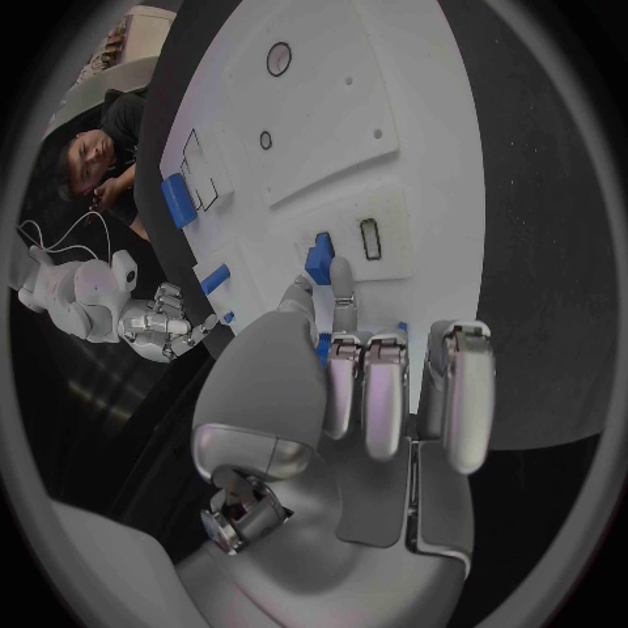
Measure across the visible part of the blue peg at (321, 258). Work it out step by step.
Physical size: about 1.9 cm
Edge pixels: (307, 256), (332, 260)
Size in the image = sqrt((332 - 307)^2 + (260 - 256)^2) = 25 px
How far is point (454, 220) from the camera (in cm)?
8.4
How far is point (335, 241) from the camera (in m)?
0.128
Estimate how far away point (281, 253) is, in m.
0.163
